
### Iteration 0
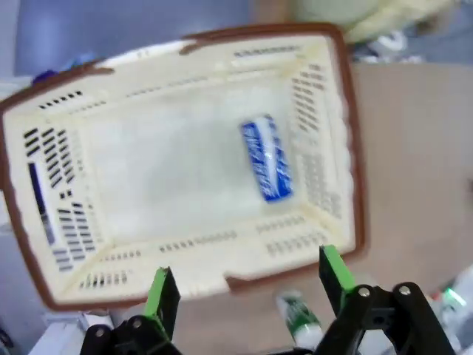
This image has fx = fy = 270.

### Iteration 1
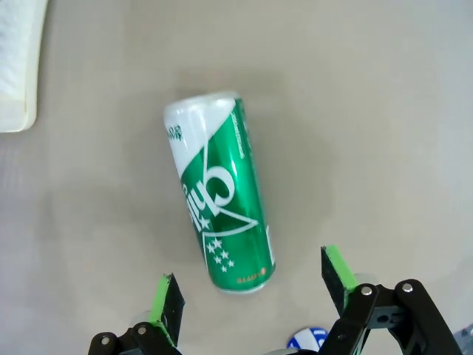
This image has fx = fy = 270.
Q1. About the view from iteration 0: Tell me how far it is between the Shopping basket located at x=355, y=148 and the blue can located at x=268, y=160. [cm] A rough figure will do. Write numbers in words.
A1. Nineteen centimetres

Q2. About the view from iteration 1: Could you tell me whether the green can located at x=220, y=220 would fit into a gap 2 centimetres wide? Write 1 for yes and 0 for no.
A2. 0

